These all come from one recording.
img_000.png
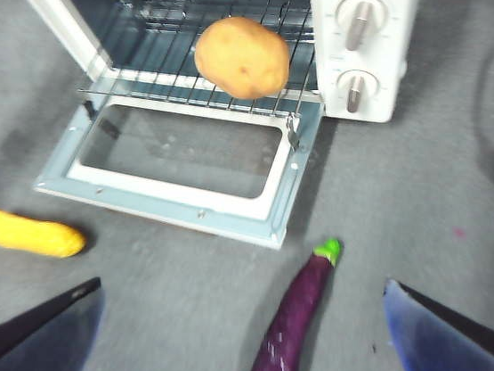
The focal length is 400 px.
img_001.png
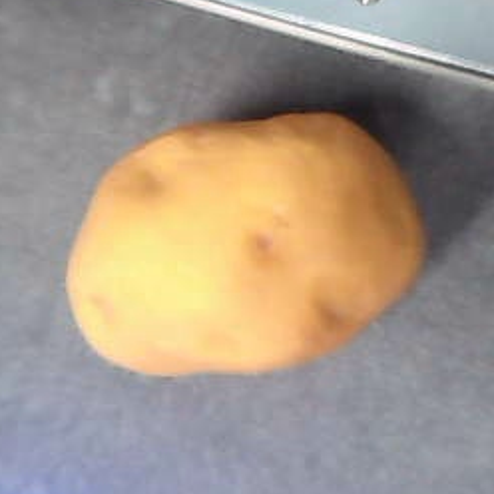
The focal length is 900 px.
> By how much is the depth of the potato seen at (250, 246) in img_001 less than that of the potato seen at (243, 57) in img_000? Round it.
13 cm.
